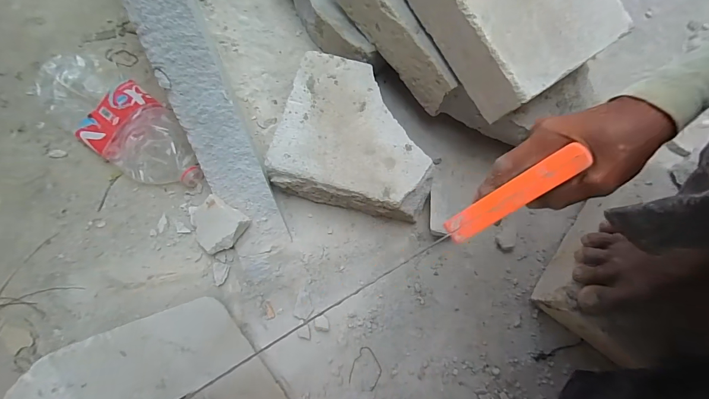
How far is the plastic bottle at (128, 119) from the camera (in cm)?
52.7
